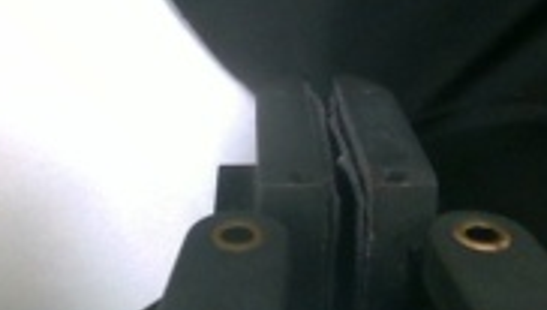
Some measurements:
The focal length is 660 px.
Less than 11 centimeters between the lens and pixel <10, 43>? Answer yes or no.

No

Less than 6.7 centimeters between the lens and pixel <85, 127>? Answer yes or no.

No

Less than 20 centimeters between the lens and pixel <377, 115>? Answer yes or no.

Yes

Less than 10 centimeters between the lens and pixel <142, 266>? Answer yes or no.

No

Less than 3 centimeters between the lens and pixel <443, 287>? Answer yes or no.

No

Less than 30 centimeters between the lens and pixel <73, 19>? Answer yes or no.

Yes

